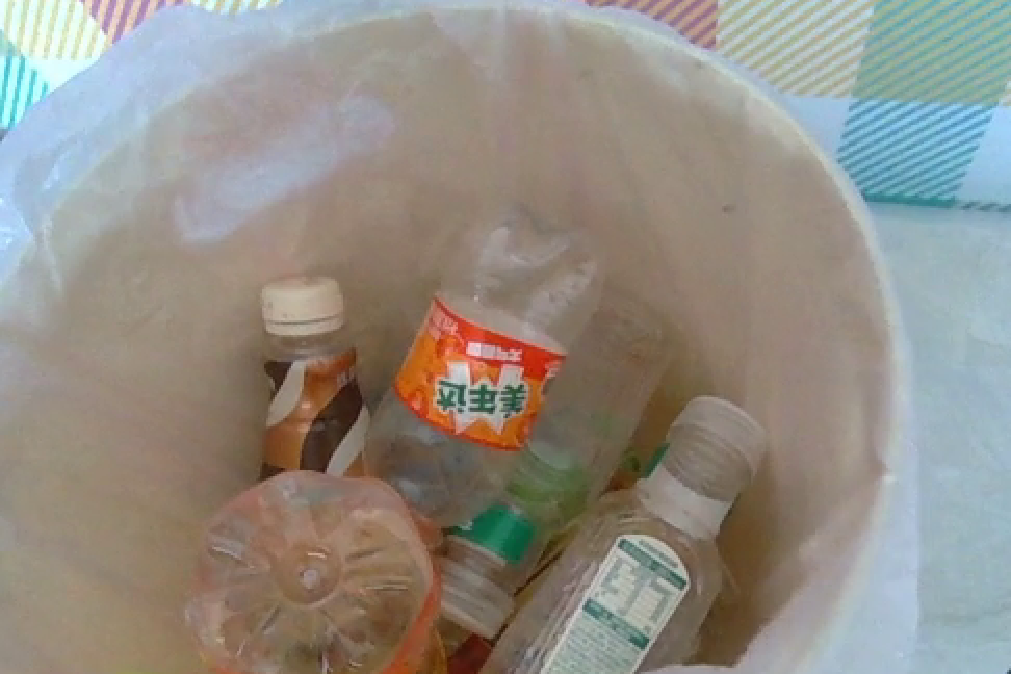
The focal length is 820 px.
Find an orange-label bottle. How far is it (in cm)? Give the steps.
Position in the image: (469, 379)
Opposite edges: (410, 350), (539, 408)
Span in pixels = √((539 − 410)² + (408 − 350)²) = 141 px
Real span ≈ 5.3 cm
Depth = focal length × real span ÷ span in pixels = 820 × 5.3 ÷ 141 = 30.8 cm
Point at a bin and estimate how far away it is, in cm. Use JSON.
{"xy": [325, 132], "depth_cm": 30.0}
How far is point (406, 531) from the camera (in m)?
0.224
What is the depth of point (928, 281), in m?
0.544
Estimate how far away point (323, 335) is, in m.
0.333
